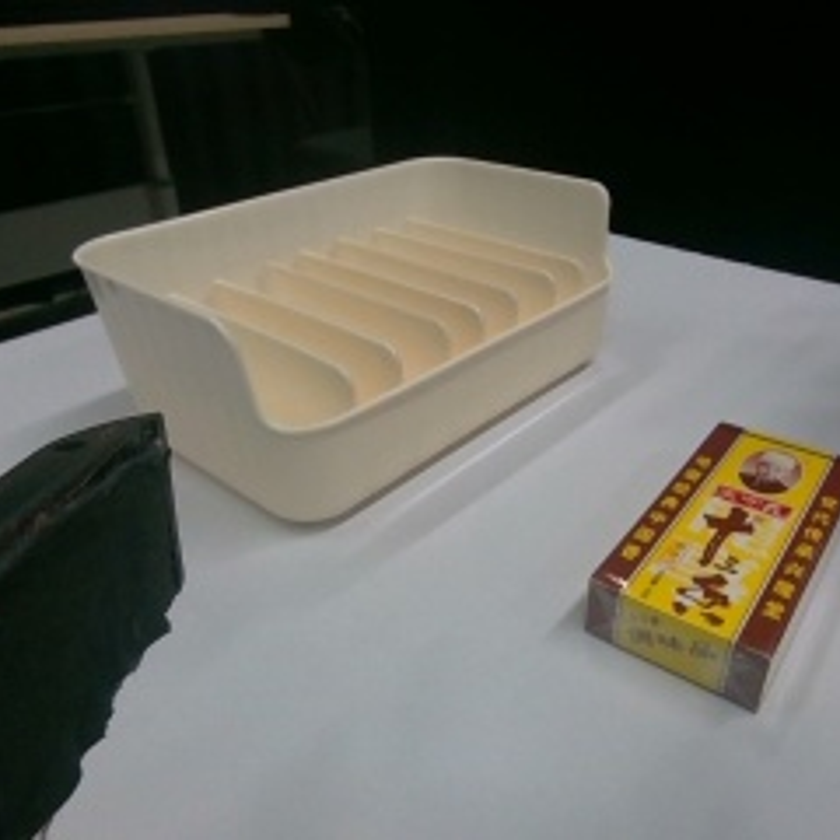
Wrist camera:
The image puts the box at pixel (701, 586) at a depth of 238 mm.
The distance from the camera to the cream plastic slotted tray is 310 mm.
In reality, the cream plastic slotted tray is 242 mm wide.
The estimated width of the box at pixel (701, 586) is 56 mm.
